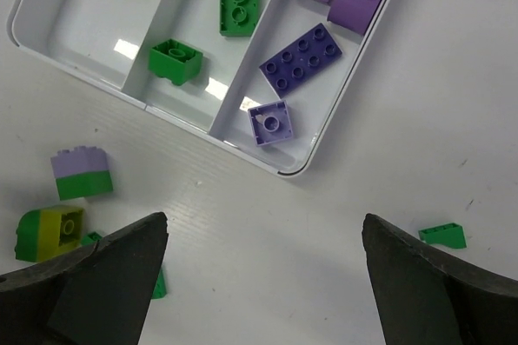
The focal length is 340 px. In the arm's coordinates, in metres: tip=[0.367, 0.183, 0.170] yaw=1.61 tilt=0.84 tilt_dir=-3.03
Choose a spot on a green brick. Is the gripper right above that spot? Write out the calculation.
Green brick: at (240, 9)
Going straight down, the gripper lands at: (285, 192)
Offset right in the picture ≈ -0.037 m
Offset up in the picture ≈ 0.156 m
Picture right, in the arm's axes = (cos(yaw), sin(yaw)) = (cos(1.61), sin(1.61)) = (-0.039, 0.999)
Picture up, in the arm's axes = (-sin(yaw), cos(yaw)) = (-0.999, -0.039)
Move = offset right * picture right + offset up * picture up = -0.037 * (-0.039, 0.999) + 0.156 * (-0.999, -0.039) = (-0.154, -0.043) m
New position = tip + move = (0.367, 0.183) + (-0.154, -0.043) = (0.213, 0.140) m
Length of the move = sqrt((-0.154)^2 + (-0.043)^2) = 0.160 m
Lined up (within 0.02 m)? 0.160 >= 0.02, so no
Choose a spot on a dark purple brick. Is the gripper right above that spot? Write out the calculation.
Dark purple brick: at (300, 61)
Going straight down, the gripper lands at: (285, 192)
Offset right in the picture ≈ 0.013 m
Offset up in the picture ≈ 0.112 m
Picture right, in the arm's axes = (cos(yaw), sin(yaw)) = (cos(1.61), sin(1.61)) = (-0.039, 0.999)
Picture up, in the arm's axes = (-sin(yaw), cos(yaw)) = (-0.999, -0.039)
Move = offset right * picture right + offset up * picture up = 0.013 * (-0.039, 0.999) + 0.112 * (-0.999, -0.039) = (-0.112, 0.009) m
New position = tip + move = (0.367, 0.183) + (-0.112, 0.009) = (0.255, 0.192) m
Length of the move = sqrt((-0.112)^2 + 0.009^2) = 0.112 m
Lined up (within 0.02 m)? 0.112 >= 0.02, so no
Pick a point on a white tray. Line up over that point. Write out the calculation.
White tray: at (91, 23)
Going straight down, the gripper lands at: (285, 192)
Offset right in the picture ≈ -0.175 m
Offset up in the picture ≈ 0.153 m
Picture right, in the arm's axes = (cos(yaw), sin(yaw)) = (cos(1.61), sin(1.61)) = (-0.039, 0.999)
Picture up, in the arm's axes = (-sin(yaw), cos(yaw)) = (-0.999, -0.039)
Move = offset right * picture right + offset up * picture up = -0.175 * (-0.039, 0.999) + 0.153 * (-0.999, -0.039) = (-0.146, -0.181) m
New position = tip + move = (0.367, 0.183) + (-0.146, -0.181) = (0.221, 0.002) m
Length of the move = sqrt((-0.146)^2 + (-0.181)^2) = 0.233 m
Already lined up (within 0.02 m)? 0.233 >= 0.02, so no
